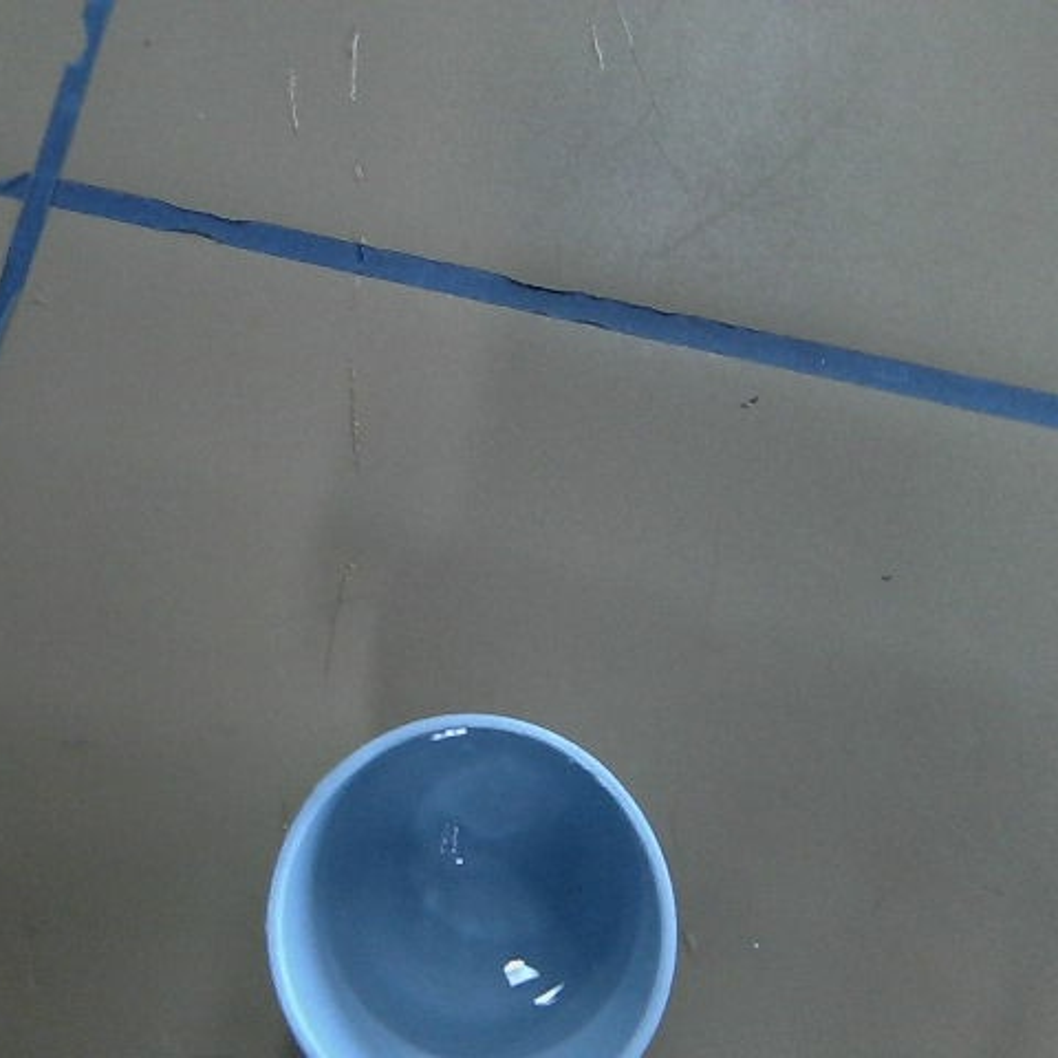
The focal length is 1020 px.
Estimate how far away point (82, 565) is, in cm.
32.0
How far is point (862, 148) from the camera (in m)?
0.315
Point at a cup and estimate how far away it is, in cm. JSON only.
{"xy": [470, 904], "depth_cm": 28.0}
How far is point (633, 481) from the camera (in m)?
0.308
